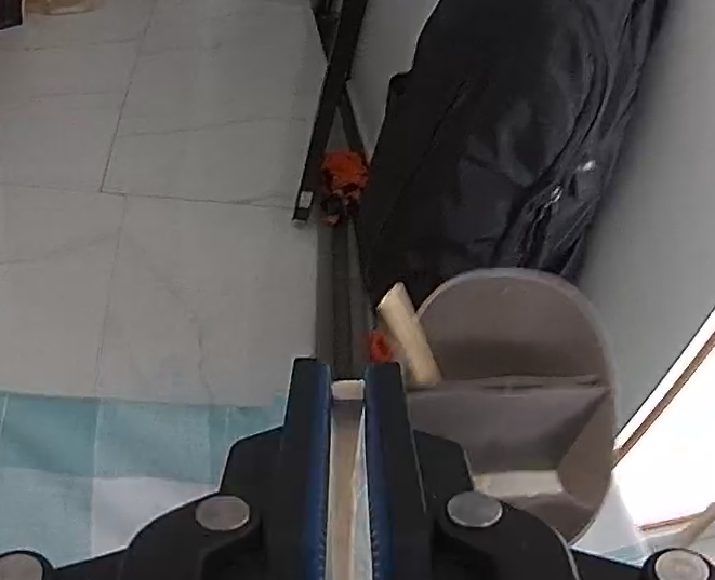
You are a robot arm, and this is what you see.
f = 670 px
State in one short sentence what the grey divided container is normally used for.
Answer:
It is used to hold and sort small items such as utensils.
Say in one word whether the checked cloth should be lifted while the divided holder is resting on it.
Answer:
No
What distance separates the surface at (684, 349) from the camera in mm? No need to be exact. Just the number.
Answer:
482
Compute the norm of the vector from the grey-and-white divided utensil holder at (520, 401) to the point at (516, 120). (Unit: mm) No need to be exact. Just the number.
Answer:
268
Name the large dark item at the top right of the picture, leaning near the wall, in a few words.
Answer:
A black fabric bag or garment
